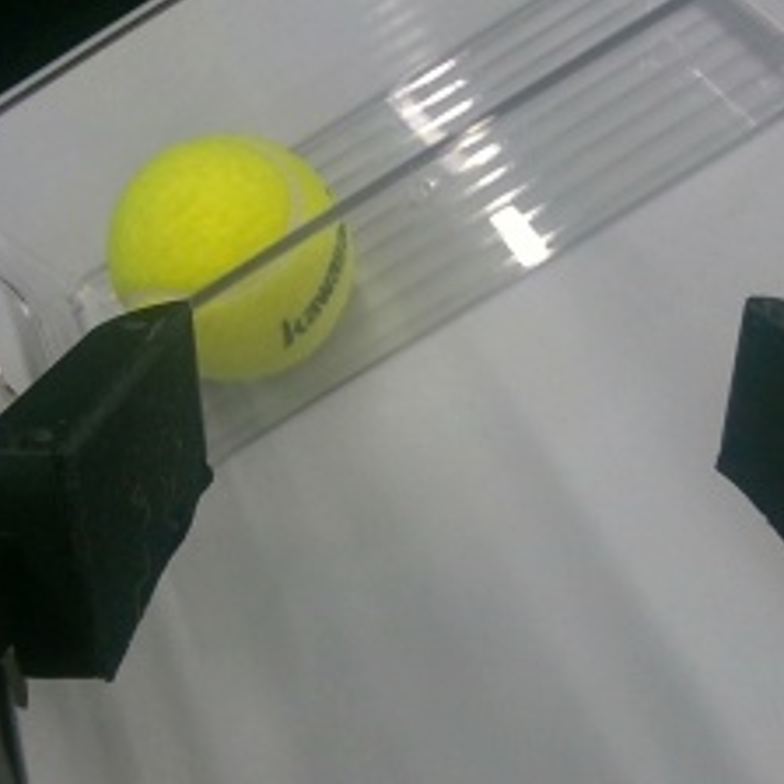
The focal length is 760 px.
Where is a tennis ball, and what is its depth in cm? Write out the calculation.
Pixel: (225, 194)
Edge pixels: (145, 169), (327, 334)
Apparent size = sqrt((327 - 145)^2 + (334 - 169)^2) = 246 px
Actual size ≈ 6.4 cm
Depth = focal length * actual size / apparent size = 760 * 6.4 / 246 = 19.8 cm
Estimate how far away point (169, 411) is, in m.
0.092
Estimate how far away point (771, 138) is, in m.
0.231
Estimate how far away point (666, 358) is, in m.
0.213
